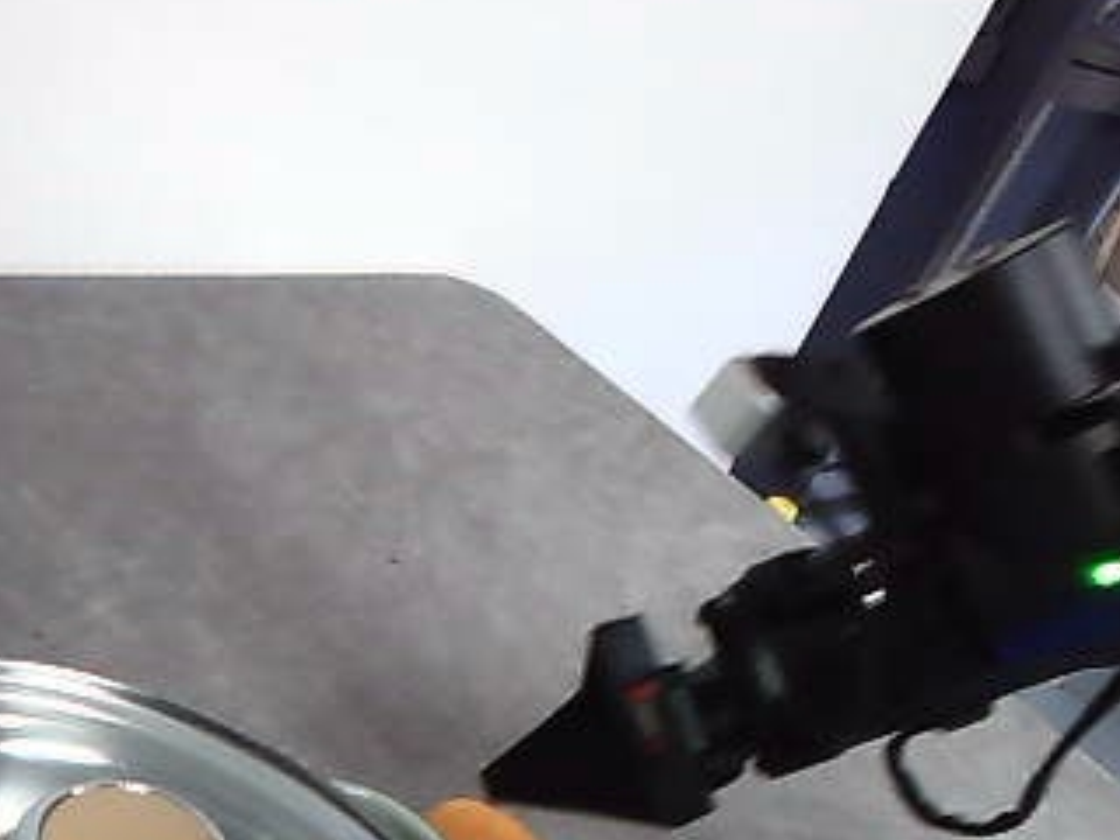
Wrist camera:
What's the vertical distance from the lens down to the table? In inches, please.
It's 16.2 inches up.
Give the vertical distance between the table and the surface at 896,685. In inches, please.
Its height is 8.7 inches.
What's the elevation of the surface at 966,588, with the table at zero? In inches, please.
It's 10.2 inches up.
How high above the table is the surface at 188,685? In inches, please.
It's 0.0 inches up.
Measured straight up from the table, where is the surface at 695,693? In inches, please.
It's 7.2 inches up.
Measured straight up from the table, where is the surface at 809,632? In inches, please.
Its height is 8.6 inches.
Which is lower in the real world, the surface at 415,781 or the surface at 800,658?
It's the surface at 415,781.
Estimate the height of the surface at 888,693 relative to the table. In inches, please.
It's 8.6 inches up.
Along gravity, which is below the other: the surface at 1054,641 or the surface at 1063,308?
It's the surface at 1054,641.
